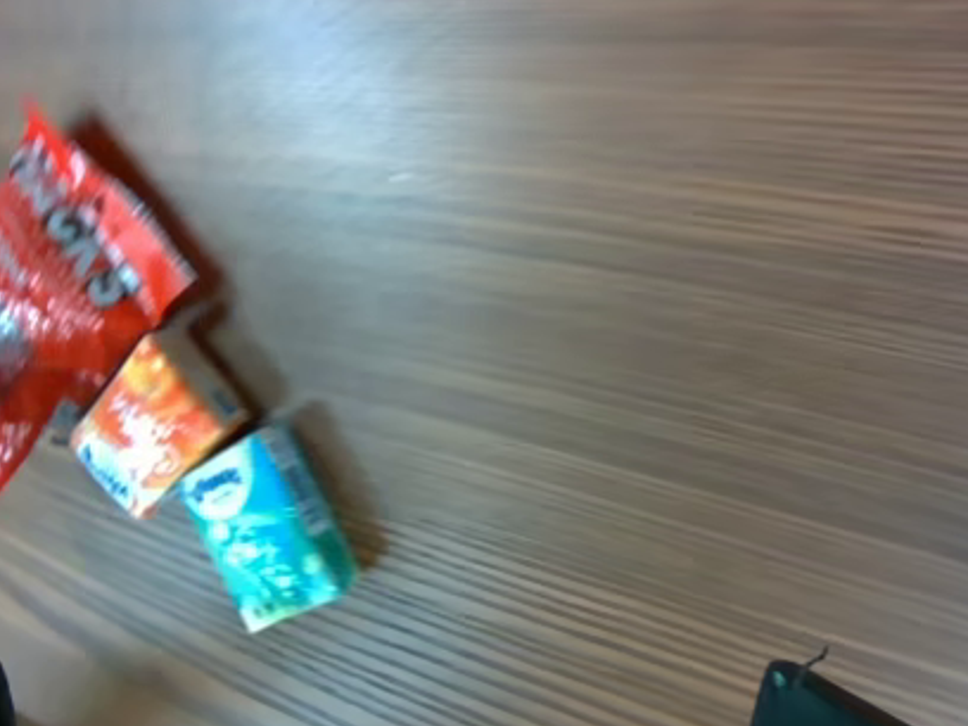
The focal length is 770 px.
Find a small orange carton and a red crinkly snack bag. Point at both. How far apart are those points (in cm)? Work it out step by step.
Small orange carton: at (164, 414), depth ≈ 31.8 cm
Red crinkly snack bag: at (69, 274), depth ≈ 32.4 cm
Gap in the image plane ≈ 7.2 cm
Depth gap = 32.4 − 31.8 = 0.6 cm
Distance = √(gap in the image plane² + depth gap²) = √(7.2² + 0.6²) = 7.2 cm
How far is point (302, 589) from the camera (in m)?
0.31
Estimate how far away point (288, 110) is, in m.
0.29
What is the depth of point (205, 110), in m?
0.31
